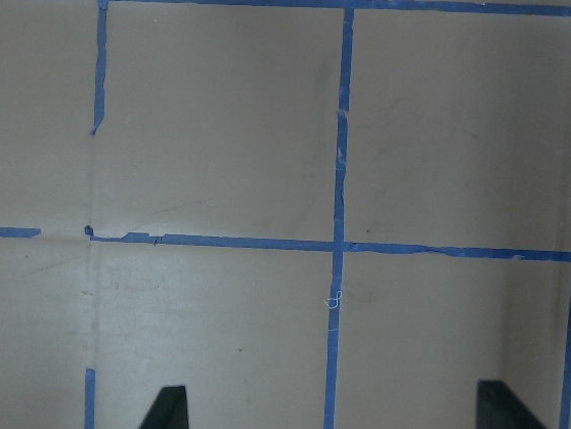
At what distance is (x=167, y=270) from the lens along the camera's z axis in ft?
1.58

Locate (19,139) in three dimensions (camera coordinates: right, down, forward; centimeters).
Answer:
(-26.7, -7.5, 48.2)

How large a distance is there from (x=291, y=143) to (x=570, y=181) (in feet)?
0.92

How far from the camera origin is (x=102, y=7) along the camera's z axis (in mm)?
474

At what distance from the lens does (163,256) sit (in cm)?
48.0

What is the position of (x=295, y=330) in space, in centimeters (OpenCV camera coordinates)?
(1.0, 11.7, 47.8)

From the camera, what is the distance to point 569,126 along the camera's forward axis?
0.46 meters

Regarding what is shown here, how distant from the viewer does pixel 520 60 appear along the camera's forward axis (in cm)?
45.9

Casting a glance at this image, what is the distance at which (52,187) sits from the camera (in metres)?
0.48

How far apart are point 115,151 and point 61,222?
9.1 centimetres

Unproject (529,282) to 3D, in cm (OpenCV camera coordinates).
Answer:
(24.4, 6.8, 46.6)

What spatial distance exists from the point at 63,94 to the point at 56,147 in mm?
54

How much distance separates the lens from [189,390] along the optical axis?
1.589ft

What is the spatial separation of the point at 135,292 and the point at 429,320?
0.30 metres

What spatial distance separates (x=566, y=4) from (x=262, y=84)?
308 mm

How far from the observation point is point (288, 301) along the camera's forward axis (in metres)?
0.48

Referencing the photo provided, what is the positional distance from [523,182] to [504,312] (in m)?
0.13

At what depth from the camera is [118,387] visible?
1.598ft
